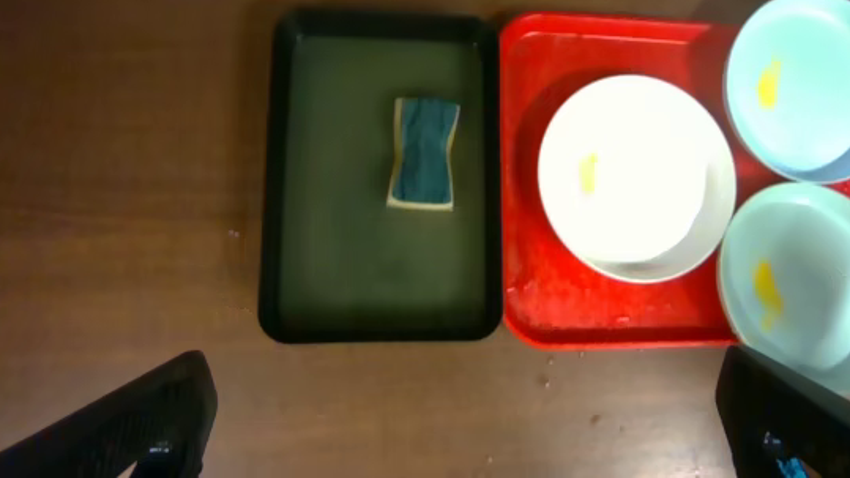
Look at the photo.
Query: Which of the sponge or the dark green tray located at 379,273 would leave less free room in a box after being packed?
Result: The dark green tray
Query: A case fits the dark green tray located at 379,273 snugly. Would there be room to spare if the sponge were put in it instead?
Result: Yes
